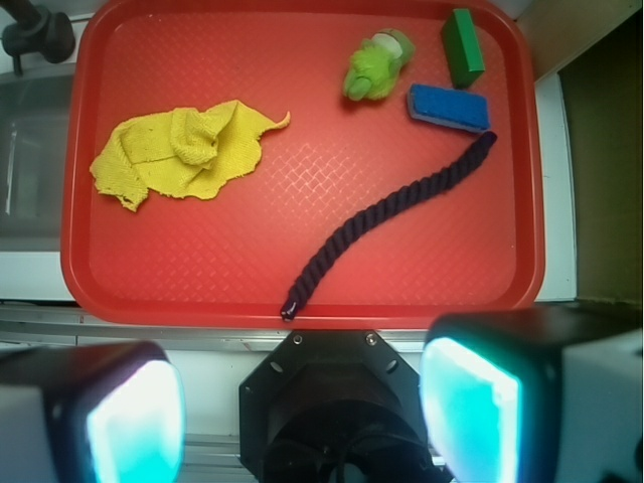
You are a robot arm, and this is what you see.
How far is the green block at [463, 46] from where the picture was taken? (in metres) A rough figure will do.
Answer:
~0.27m.
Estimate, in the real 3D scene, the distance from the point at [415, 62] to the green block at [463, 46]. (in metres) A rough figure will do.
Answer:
~0.04m.
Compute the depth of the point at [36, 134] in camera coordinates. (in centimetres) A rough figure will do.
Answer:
~29cm.
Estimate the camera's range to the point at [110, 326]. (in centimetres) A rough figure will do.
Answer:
~28cm.
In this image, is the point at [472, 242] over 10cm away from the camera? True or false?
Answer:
True.
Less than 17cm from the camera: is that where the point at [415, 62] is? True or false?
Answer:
False.
